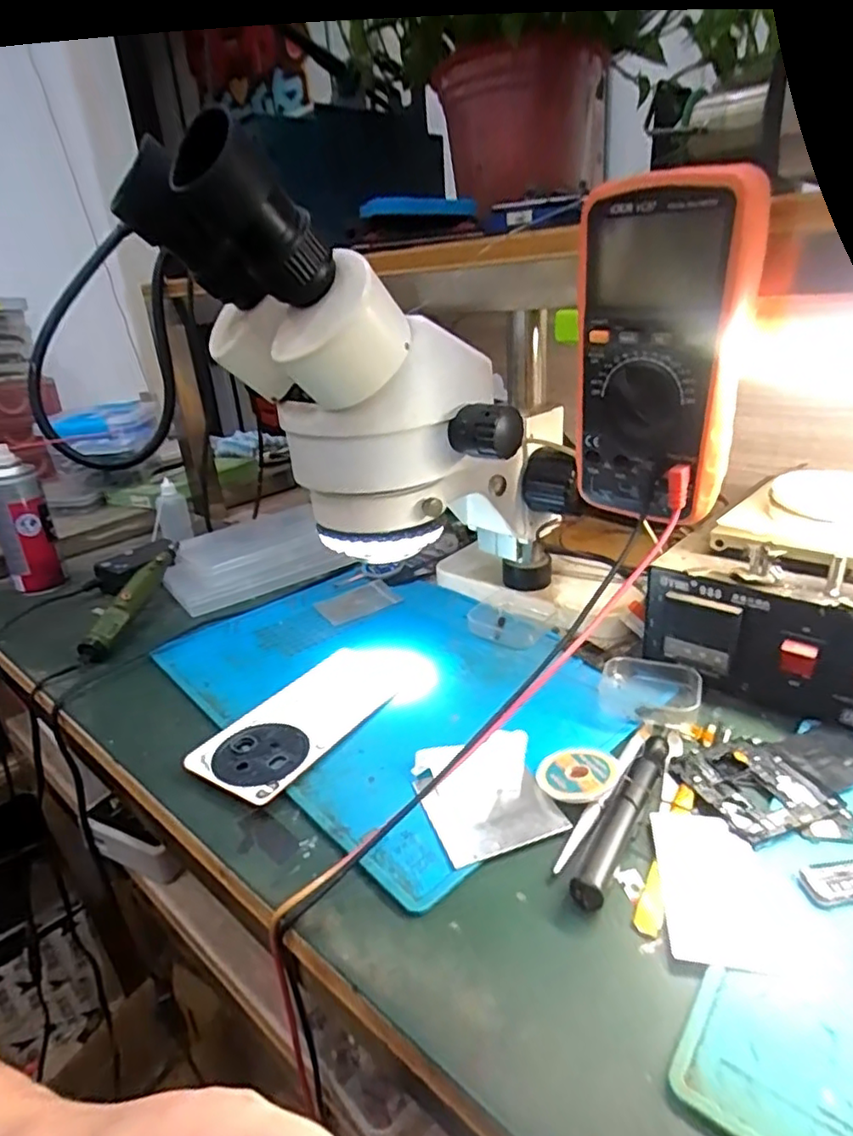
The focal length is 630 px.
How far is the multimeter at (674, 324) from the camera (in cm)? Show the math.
Edge pixels: (679, 167), (651, 523)
Actual size parallel to the image plane ≈ 19.8 cm
Size in the image = √((679 − 651)² + (523 − 167)²) = 357 px
Distance from the camera = focal length × actual size / size in the image = 630 × 19.8 / 357 = 34.9 cm
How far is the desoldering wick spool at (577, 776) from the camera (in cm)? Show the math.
Edge pixels: (535, 774), (619, 774)
Actual size parallel to the image plane ≈ 4.9 cm
Size in the image = 619 − 535 = 84 px
Distance from the camera = focal length × actual size / size in the image = 630 × 4.9 / 84 = 36.8 cm
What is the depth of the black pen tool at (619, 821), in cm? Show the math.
Edge pixels: (661, 730), (580, 908)
Actual size parallel to the image plane ≈ 10.4 cm
Size in the image = √((661 − 580)² + (908 − 730)²) = 196 px
Distance from the camera = focal length × actual size / size in the image = 630 × 10.4 / 196 = 33.4 cm
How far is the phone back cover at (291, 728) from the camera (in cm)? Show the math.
Edge pixels: (207, 783), (385, 659)
Actual size parallel to the image plane ≈ 14.9 cm
Size in the image = √((385 − 207)² + (783 − 659)²) = 217 px
Distance from the camera = focal length × actual size / size in the image = 630 × 14.9 / 217 = 43.3 cm
